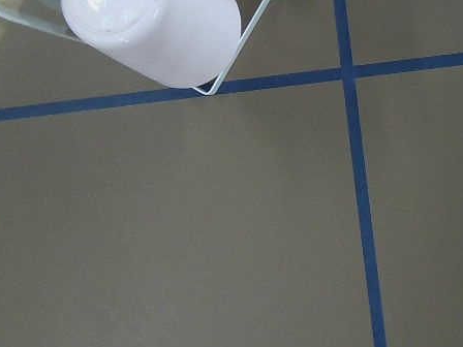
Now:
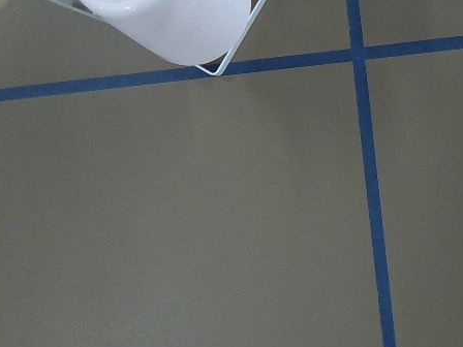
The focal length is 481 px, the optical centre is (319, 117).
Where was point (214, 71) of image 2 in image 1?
[207, 91]
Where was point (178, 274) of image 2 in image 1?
[174, 288]
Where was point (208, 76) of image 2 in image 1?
[201, 96]
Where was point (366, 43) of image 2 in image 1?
[355, 62]
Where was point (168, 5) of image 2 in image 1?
[159, 36]
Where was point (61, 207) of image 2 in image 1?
[59, 223]
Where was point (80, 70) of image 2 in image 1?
[77, 90]
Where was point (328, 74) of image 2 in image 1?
[318, 92]
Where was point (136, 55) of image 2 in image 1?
[132, 75]
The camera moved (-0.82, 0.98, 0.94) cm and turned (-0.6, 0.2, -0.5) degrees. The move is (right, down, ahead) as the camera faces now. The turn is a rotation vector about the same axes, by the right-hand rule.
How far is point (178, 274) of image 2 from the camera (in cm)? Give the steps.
Match in image 1: (174, 288)
Lens distortion: small
Without the rotation = (174, 288) rotated by (0.6, -0.2, 0.5) degrees = (171, 281)
Shift in x = 171 − 178 = -7 px, too small to triangulate
Estimated depth ≈ 39.2 cm
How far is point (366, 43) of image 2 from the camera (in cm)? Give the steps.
Match in image 1: (355, 62)
Lens distortion: small
Without the rotation = (355, 62) rotated by (0.6, -0.2, 0.5) degrees = (354, 57)
Shift in y = 57 − 43 = 14 px
Pixels from centre = 57 − 117 = -60 px
Depth = (focal length × move down − pixels from centre × move ahead) ÷ shift = (481 × 0.98 − (-60) × 0.94) ÷ 14 = (471.38 − (-56.4)) ÷ 14 = 527.78 ÷ 14 = 37.7 cm
